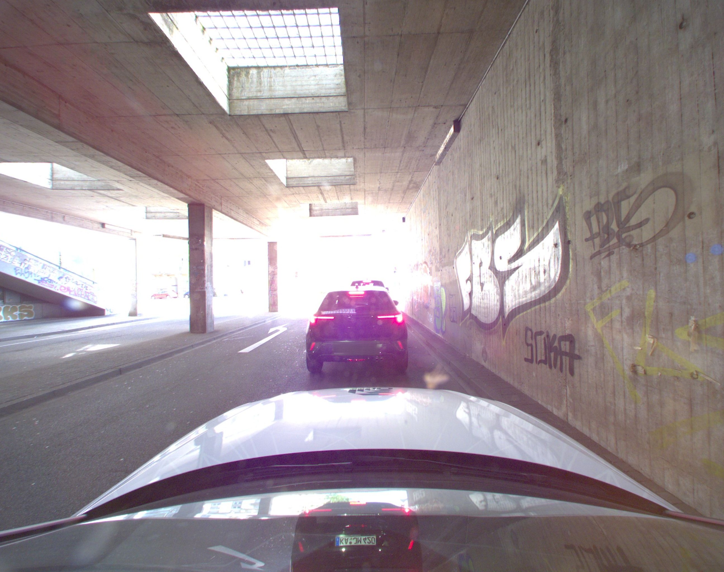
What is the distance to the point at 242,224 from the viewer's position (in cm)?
1129

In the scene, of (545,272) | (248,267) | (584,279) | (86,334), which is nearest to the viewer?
(584,279)

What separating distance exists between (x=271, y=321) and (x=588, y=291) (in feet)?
37.1

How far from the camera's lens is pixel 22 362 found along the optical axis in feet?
19.3

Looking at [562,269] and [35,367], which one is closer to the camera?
[562,269]

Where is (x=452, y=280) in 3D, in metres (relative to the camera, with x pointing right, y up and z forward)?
(1.99, 0.10, 6.31)

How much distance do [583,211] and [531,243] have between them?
84cm

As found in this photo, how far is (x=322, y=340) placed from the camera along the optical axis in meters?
4.38

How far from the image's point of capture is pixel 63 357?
6.24 meters

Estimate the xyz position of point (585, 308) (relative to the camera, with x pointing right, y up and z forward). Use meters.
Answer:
(2.05, -0.22, 2.54)

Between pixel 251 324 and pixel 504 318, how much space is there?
9405mm

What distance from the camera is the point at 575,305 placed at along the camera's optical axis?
2.66 metres

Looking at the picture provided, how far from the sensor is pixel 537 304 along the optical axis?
10.6ft

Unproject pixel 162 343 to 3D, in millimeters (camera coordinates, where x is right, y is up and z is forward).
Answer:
(-5246, -1504, 6943)

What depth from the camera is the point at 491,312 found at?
443 cm

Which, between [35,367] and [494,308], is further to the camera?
[35,367]

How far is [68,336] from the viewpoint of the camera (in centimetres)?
959

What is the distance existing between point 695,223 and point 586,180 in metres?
0.98

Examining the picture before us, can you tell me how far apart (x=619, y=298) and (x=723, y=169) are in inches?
39.5

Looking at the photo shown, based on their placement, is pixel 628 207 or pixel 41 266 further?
pixel 41 266

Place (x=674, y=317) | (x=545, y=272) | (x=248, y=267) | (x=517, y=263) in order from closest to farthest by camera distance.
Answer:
(x=674, y=317), (x=545, y=272), (x=517, y=263), (x=248, y=267)

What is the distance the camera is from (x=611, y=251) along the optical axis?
2263 mm

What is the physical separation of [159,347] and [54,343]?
183 inches
